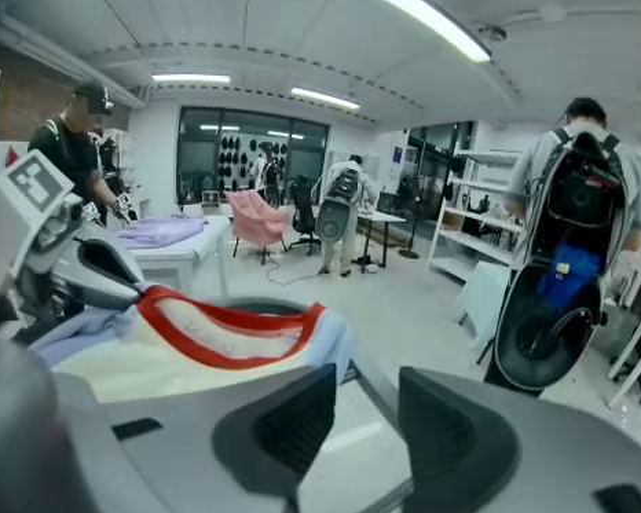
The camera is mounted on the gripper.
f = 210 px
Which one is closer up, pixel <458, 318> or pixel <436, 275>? pixel <458, 318>
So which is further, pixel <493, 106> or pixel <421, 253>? pixel <421, 253>
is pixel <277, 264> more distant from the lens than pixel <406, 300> yes
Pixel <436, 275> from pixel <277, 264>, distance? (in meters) 2.30 m
